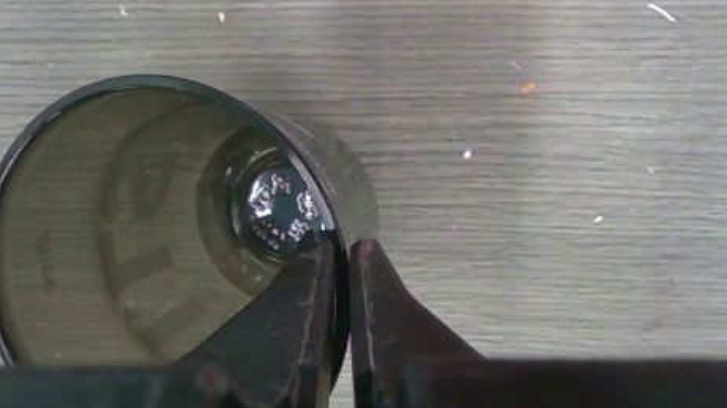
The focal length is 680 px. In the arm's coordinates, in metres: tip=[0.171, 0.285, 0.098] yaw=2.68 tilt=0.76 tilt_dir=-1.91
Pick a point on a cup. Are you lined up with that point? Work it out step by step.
Cup: at (161, 194)
Going straight down, the gripper lands at: (374, 196)
Offset right in the image ≈ -0.057 m
Offset up in the image ≈ 0.006 m
Image right, in the arm's axes = (cos(yaw), sin(yaw)) = (cos(2.68), sin(2.68)) = (-0.895, 0.445)
Image up, in the arm's axes = (-sin(yaw), cos(yaw)) = (-0.445, -0.895)
Move = offset right × image right + offset up × image up = -0.057 × (-0.895, 0.445) + 0.006 × (-0.445, -0.895) = (0.048, -0.031) m
Goal = tip + move = (0.171, 0.285) + (0.048, -0.031) = (0.219, 0.254) m
Length of the move = √(0.048² + (-0.031)²) = 0.057 m
Lined up (within 0.02 m)? 0.057 ≥ 0.02, so no
